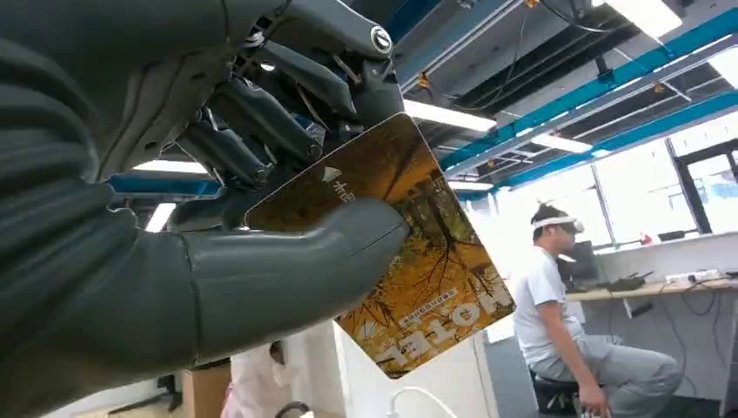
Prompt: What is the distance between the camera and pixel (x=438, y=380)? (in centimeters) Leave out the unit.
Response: 44.7

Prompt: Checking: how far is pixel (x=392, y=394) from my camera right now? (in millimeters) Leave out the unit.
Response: 408

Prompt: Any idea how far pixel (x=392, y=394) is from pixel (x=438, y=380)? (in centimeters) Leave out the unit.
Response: 6.9

